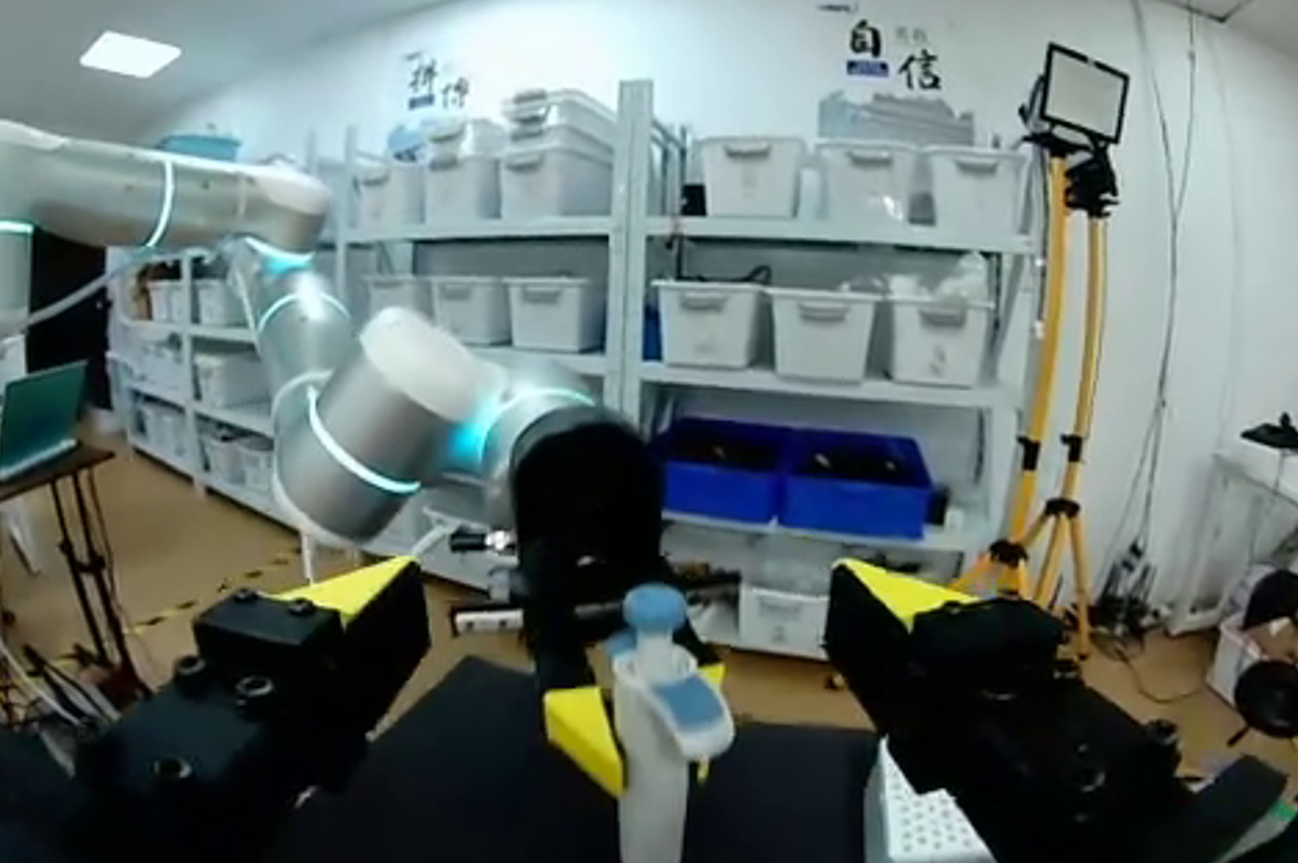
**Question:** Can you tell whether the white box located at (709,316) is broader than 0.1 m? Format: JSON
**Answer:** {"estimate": true}

